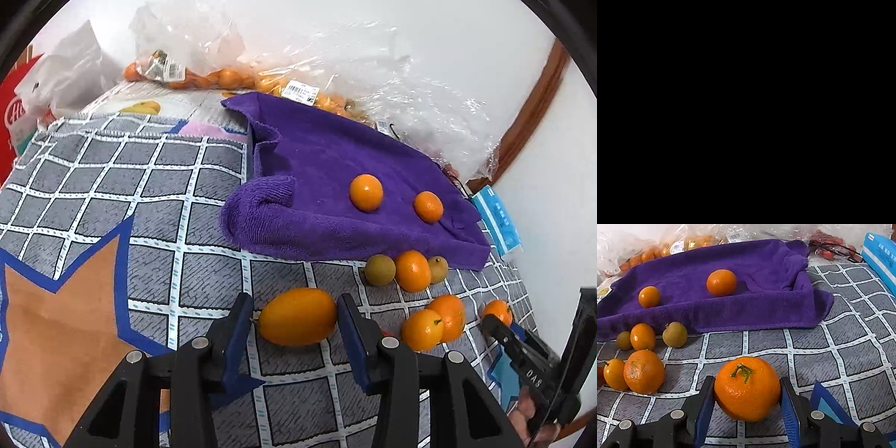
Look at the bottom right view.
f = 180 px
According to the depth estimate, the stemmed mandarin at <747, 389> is 0.09 metres from the camera.
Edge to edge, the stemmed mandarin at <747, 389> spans 0.04 metres.
